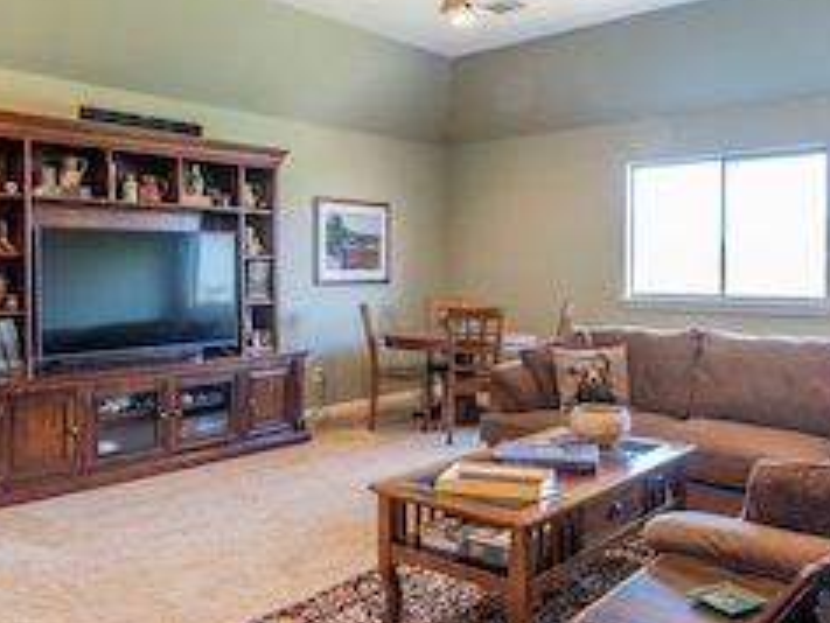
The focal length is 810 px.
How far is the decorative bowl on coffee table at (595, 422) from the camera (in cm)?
338.1
